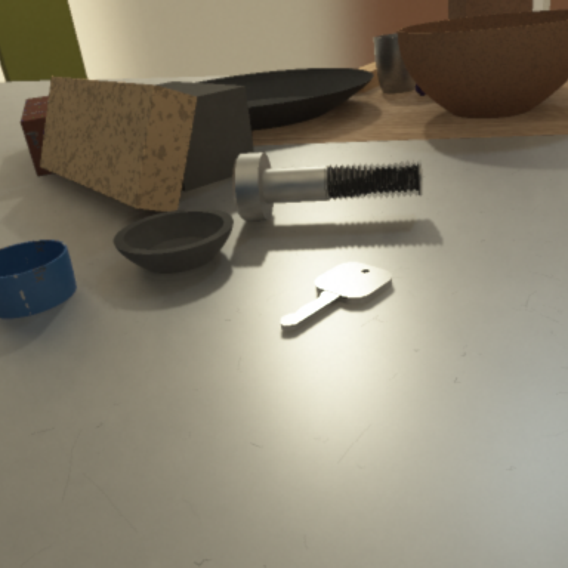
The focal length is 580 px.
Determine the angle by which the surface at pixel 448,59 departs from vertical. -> 16°
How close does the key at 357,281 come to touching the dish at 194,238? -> 5.5 centimeters
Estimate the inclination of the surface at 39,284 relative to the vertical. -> 2°
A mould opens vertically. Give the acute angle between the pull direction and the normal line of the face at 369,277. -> 2°
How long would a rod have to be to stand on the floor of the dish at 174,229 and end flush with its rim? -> 1.2 centimeters
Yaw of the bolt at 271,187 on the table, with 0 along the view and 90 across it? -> 77°
